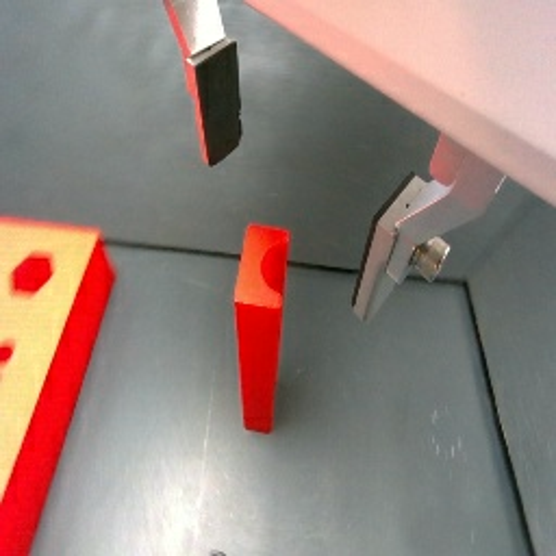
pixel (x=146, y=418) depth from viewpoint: 287 millimeters.
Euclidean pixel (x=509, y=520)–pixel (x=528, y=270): 165 millimeters.
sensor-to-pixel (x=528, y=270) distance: 312 millimeters.
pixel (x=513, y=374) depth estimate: 291 millimeters.
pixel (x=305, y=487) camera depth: 268 millimeters.
